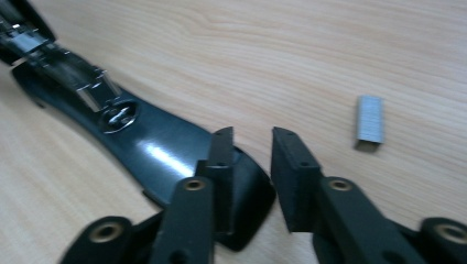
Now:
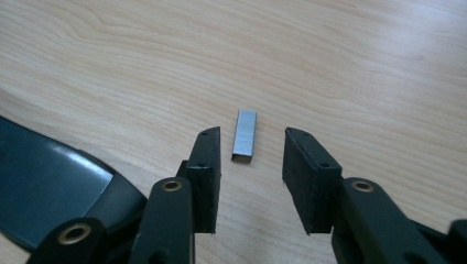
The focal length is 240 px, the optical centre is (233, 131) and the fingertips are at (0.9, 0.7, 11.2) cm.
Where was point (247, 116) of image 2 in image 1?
[369, 104]
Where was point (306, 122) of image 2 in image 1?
[444, 112]
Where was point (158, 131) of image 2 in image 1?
[270, 116]
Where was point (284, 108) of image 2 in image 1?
[411, 96]
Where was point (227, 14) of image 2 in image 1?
[330, 5]
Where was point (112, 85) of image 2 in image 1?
[223, 74]
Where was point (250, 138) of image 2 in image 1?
[375, 126]
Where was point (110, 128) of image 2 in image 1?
[224, 111]
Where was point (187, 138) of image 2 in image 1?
[301, 123]
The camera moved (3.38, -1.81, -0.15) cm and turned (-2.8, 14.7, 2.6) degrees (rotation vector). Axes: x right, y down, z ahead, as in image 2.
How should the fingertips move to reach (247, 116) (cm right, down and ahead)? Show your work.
In image 1: (369, 104)
Lens distortion: small
With the camera's turn undone = (369, 104) rotated by (2.8, -14.7, -2.6) degrees = (296, 91)
Shift in x = 296 - 247 = 49 px
Pixels from centre = 296 - 233 = 63 px
Depth = (focal length · move right - pixels from centre · move ahead) / shift = (240 · 3.38 - 63 · (-0.15)) / 49 = (811.2 - (-9.45)) / 49 = 820.65 / 49 = 16.7 cm
Right of the camera = (x - centre x) · depth / focal length = (247 - 233) · 16.7 / 240 = 1.0 cm
Down from the camera = (y - centre y) · depth / focal length = (116 - 131) · 16.7 / 240 = -1.0 cm
From the fingertips = (right, down, depth) - fingertips = (1.0, -1.0, 16.7) - (0.9, 0.7, 11.2) = (0.1, -1.7, 5.5) cm
Would the fingertips close on that exact spot? no
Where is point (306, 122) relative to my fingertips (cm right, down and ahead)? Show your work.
In image 1: (444, 112)
Lens distortion: small
With the camera's turn undone = (444, 112) rotated by (2.8, -14.7, -2.6) degrees = (353, 97)
Shift in x = 353 - 306 = 47 px
Pixels from centre = 353 - 233 = 120 px
Depth = (focal length · move right - pixels from centre · move ahead) / shift = (240 · 3.38 - 120 · (-0.15)) / 47 = (811.2 - (-18)) / 47 = 829.2 / 47 = 17.6 cm
Right of the camera = (x - centre x) · depth / focal length = (306 - 233) · 17.6 / 240 = 5.4 cm
Down from the camera = (y - centre y) · depth / focal length = (122 - 131) · 17.6 / 240 = -0.7 cm
From the fingertips = (right, down, depth) - fingertips = (5.4, -0.7, 17.6) - (0.9, 0.7, 11.2) = (4.5, -1.4, 6.4) cm
Would the fingertips close on that exact spot? no
